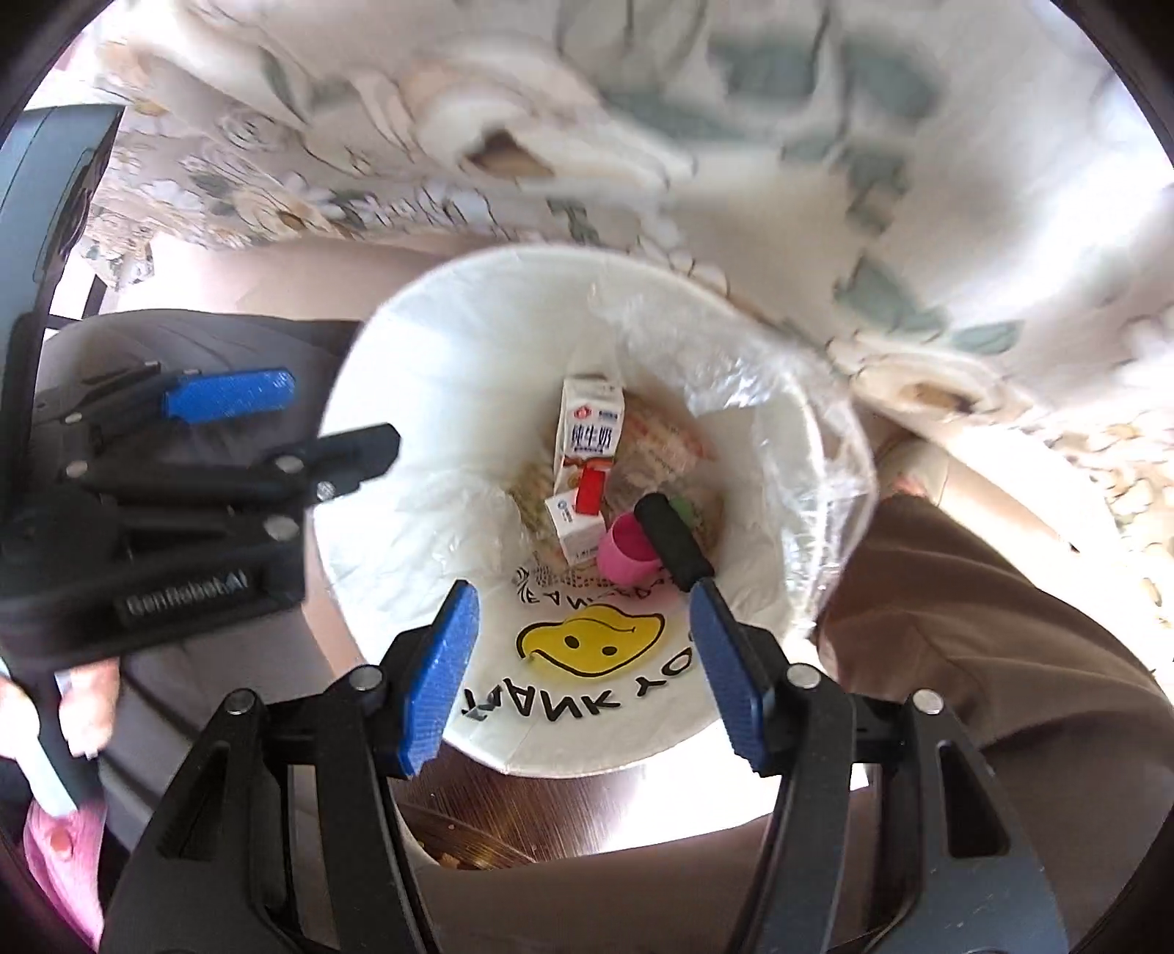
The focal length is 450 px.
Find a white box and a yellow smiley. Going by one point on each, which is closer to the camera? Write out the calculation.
White box: at (580, 531), depth ≈ 39.1 cm
Yellow smiley: at (596, 641), depth ≈ 29.7 cm
Depths: 29.7 < 39.1
Answer: yellow smiley
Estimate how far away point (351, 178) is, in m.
0.158
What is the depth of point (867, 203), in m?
0.058
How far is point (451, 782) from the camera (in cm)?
27.1
